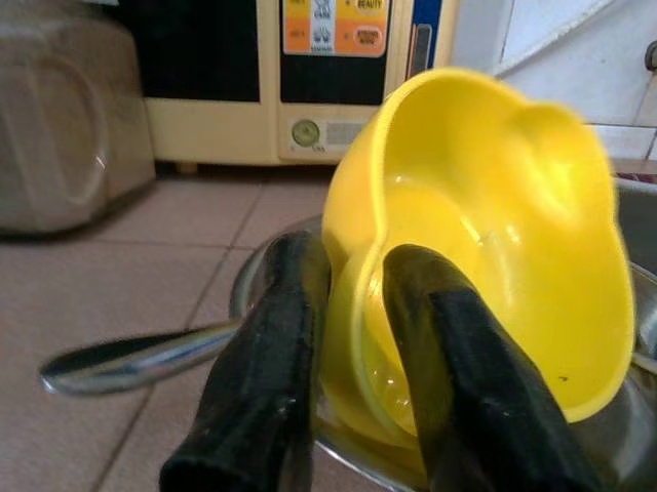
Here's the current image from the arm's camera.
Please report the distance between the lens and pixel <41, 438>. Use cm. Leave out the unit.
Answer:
12.2
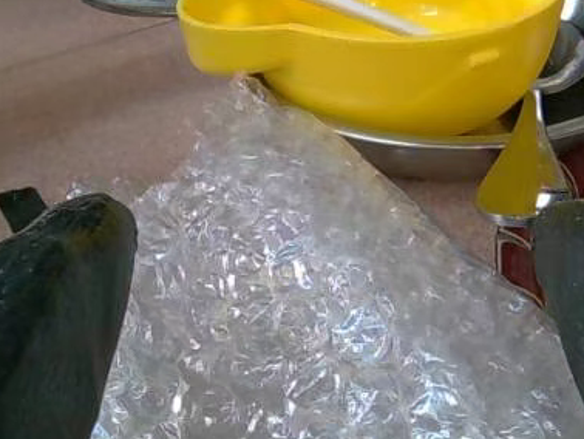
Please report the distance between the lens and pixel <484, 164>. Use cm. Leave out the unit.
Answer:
19.3
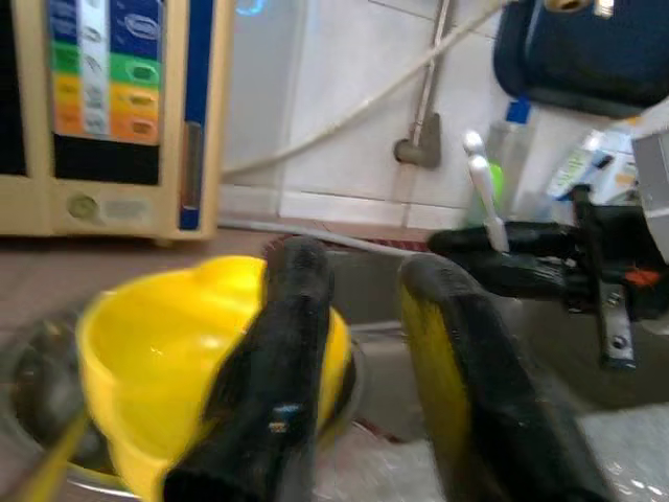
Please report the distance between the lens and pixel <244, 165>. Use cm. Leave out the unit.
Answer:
50.2
